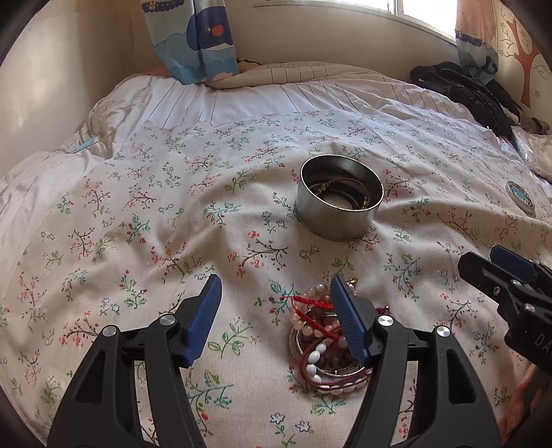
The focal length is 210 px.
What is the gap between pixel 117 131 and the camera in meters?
0.405

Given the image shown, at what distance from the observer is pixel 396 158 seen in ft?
0.939

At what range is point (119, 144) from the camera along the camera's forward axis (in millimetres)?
388

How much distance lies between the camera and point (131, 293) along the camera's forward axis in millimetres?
188

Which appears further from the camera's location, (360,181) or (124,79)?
(124,79)

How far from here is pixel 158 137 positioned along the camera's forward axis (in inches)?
18.14

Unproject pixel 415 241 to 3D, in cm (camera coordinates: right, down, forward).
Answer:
(16.0, 2.0, 20.3)

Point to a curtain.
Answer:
(193, 38)

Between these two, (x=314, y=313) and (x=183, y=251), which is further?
(x=183, y=251)

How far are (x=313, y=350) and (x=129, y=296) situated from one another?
7.63 inches

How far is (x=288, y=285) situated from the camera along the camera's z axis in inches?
7.26

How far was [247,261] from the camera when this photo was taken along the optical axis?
193 mm

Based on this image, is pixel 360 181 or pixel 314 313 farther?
pixel 360 181

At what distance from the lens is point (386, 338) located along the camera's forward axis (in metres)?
0.063

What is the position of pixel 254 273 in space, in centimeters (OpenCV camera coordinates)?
(-1.8, 4.3, 18.5)

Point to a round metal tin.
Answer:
(340,203)

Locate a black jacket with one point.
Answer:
[462, 90]

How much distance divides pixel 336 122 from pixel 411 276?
38.5 centimetres

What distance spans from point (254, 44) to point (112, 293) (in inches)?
42.36

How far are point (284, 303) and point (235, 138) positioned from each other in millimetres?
337
